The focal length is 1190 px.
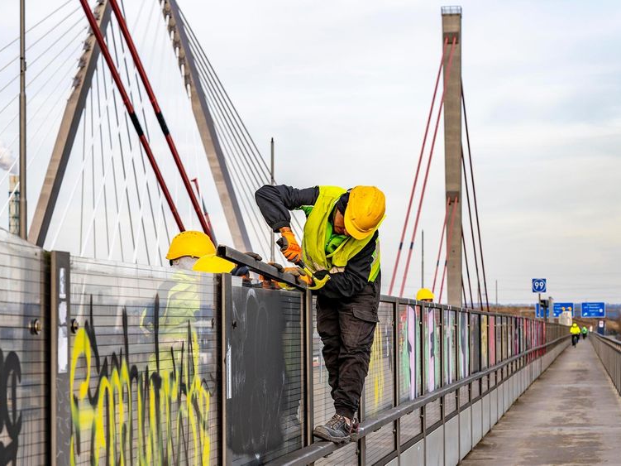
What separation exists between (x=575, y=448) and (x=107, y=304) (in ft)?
43.4

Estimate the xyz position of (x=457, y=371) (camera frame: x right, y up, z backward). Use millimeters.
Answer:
(1856, -1742, -15100)

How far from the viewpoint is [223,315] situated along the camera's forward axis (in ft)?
17.6

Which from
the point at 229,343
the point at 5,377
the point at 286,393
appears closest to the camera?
the point at 5,377

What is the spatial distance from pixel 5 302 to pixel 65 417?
0.53m

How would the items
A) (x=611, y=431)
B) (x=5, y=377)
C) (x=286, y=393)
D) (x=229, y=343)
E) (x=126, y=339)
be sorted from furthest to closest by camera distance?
(x=611, y=431) > (x=286, y=393) > (x=229, y=343) > (x=126, y=339) > (x=5, y=377)

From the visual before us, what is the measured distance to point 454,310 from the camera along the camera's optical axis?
1545cm

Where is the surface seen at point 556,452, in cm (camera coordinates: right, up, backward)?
(319, -285, -1561)

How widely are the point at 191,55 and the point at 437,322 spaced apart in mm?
17425

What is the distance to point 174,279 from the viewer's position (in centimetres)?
472

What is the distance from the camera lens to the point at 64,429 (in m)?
3.61

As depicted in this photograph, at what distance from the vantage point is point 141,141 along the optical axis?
26.4 metres

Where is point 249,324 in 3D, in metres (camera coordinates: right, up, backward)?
(-0.31, -0.46, -5.98)

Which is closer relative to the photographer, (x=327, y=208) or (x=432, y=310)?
(x=327, y=208)

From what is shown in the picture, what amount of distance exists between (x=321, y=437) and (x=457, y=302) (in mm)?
24478

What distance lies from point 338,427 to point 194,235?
2.04 metres

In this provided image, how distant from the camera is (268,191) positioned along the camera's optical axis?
7495 mm

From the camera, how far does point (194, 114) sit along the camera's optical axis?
29460mm

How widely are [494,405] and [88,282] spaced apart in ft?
56.1

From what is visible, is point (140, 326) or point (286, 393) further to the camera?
point (286, 393)

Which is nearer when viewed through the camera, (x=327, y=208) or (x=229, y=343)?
(x=229, y=343)

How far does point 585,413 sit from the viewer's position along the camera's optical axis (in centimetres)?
2268

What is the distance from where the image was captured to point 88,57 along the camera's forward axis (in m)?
26.8
